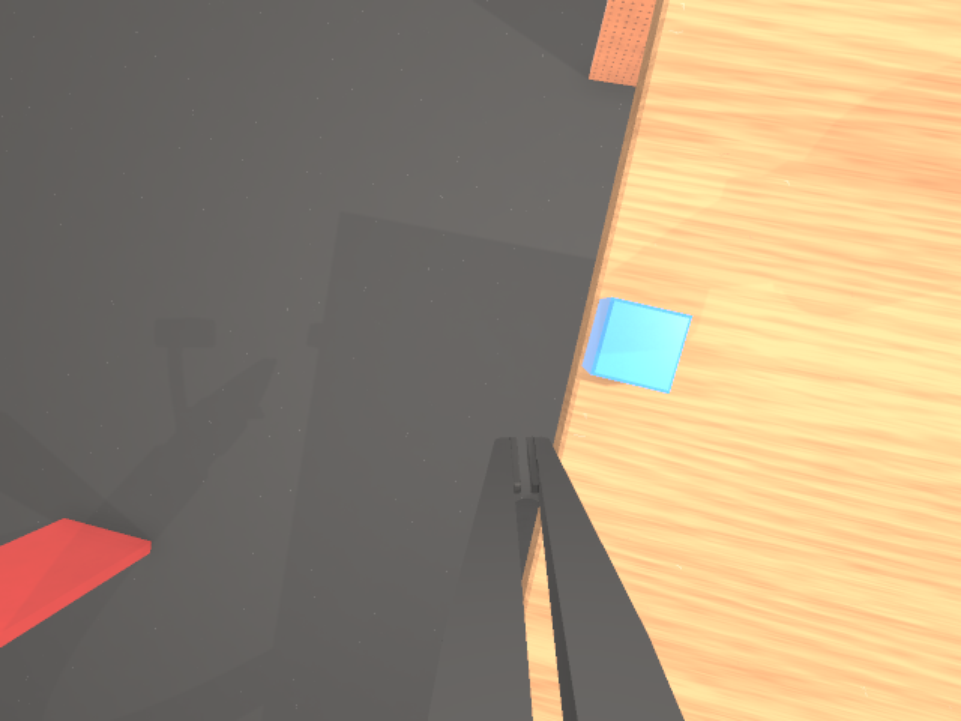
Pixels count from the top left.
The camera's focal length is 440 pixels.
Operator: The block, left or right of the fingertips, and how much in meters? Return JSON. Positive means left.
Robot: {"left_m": -0.045}
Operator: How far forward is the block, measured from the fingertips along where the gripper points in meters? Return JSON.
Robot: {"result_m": 0.040}
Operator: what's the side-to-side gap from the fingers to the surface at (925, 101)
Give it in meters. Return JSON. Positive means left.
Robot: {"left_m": -0.160}
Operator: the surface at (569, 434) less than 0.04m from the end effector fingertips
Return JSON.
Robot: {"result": false}
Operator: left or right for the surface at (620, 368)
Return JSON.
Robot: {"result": "right"}
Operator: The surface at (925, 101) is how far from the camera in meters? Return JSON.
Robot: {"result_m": 0.171}
